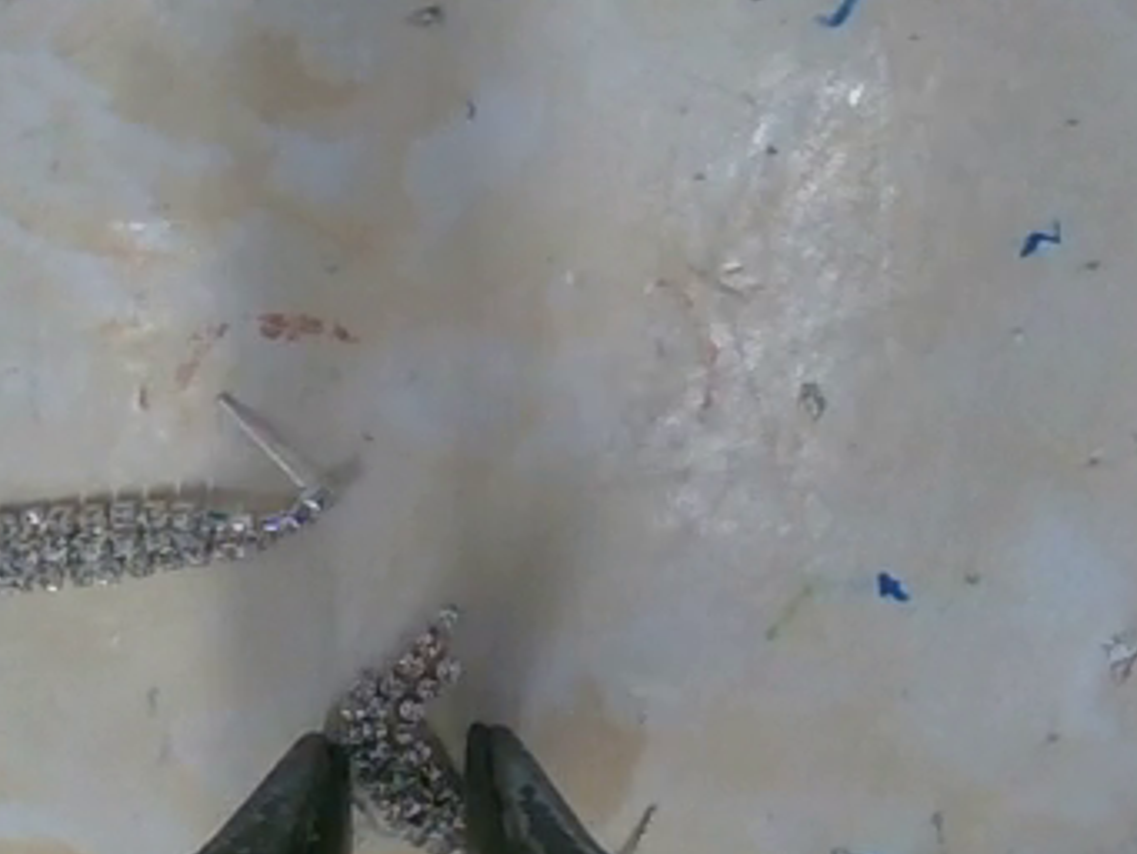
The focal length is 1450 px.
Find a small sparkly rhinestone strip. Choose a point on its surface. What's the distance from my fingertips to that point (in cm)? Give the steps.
Where the fingertips would meet: pixel (402, 759), depth ≈ 14.9 cm
Small sparkly rhinestone strip: pixel (398, 718), depth ≈ 14.8 cm
Forward = object depth - fingertip depth = 14.8 - 14.9 = -0.1 cm
Right of the fingertips ≈ 0.0 cm
Down from the fingertips ≈ -0.4 cm
Distance = sqrt(forward^2 + right^2 + down^2) = sqrt((-0.1)^2 + 0.0^2 + (-0.4)^2) = 0.4 cm
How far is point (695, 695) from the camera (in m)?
0.15
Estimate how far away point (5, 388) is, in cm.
13.2
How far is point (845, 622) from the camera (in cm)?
14.4
